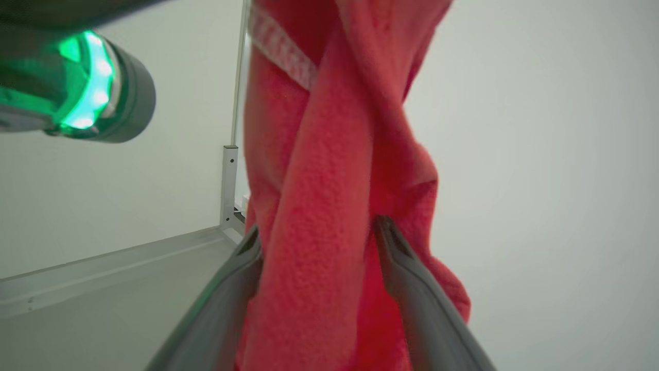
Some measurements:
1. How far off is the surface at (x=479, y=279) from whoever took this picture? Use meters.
0.521 m
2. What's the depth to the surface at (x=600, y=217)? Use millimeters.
373 mm
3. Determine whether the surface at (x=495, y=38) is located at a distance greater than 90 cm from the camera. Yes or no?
no
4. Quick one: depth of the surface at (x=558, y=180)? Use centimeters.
40.3 cm
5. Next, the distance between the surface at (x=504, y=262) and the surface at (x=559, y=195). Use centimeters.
15.6 cm
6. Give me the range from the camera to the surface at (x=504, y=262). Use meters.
0.482 m
